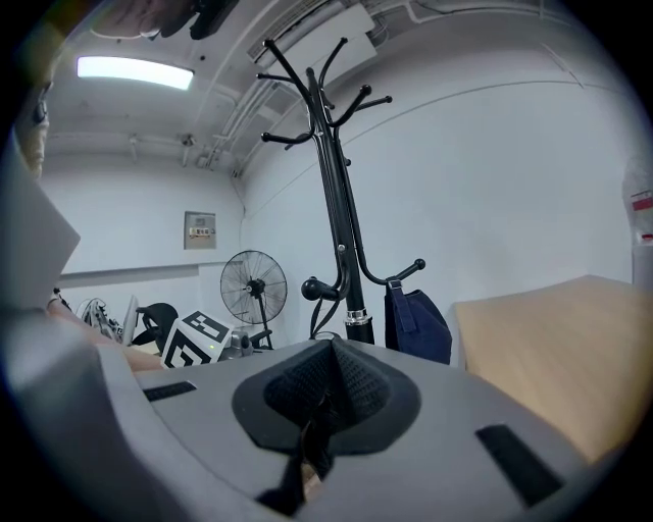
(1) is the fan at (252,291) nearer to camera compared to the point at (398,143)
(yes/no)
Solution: no
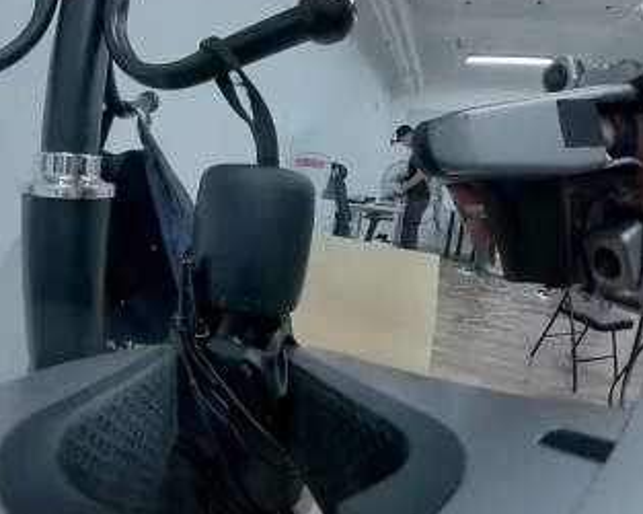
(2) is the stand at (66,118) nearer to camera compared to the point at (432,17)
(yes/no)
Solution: yes
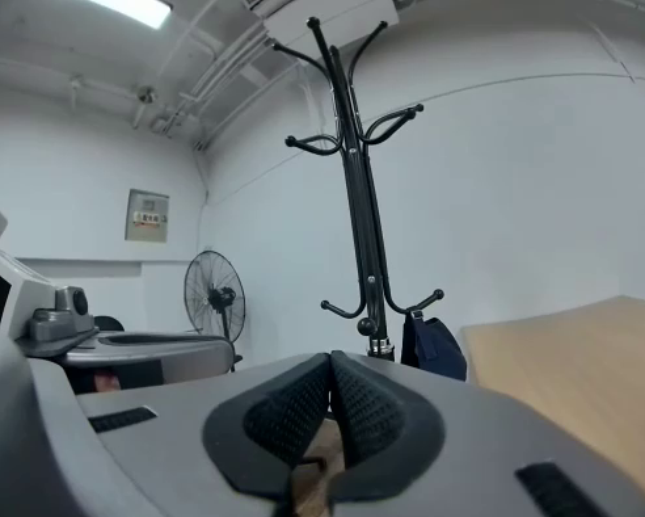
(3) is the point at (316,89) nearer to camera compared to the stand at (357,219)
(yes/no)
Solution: no
